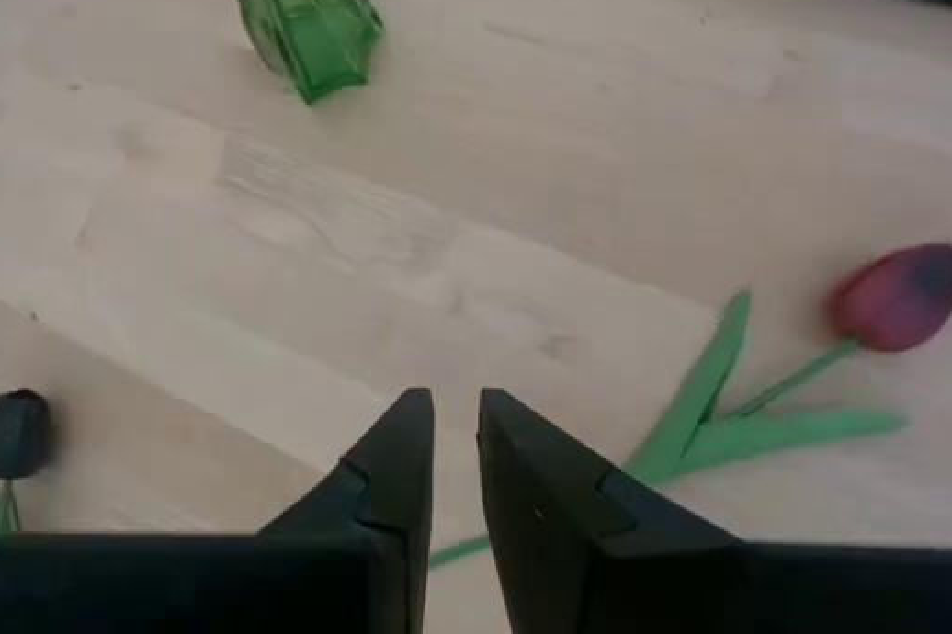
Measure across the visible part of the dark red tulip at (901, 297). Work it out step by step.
True size ≈ 3.3 cm
Opposite edges: (882, 258), (923, 342)
Size in the image = √((923 - 882)² + (342 - 258)²) = 93 px
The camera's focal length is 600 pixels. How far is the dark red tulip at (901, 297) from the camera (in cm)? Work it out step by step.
Depth = focal length · true size / size in the image = 600 · 3.3 / 93 = 21.3 cm
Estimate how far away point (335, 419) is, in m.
0.289
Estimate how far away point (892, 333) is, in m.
0.218
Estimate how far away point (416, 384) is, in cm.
28.3
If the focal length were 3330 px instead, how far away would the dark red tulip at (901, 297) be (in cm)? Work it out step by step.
Depth = focal length · true size / size in the image = 3330 · 3.3 / 93 = 118.2 cm
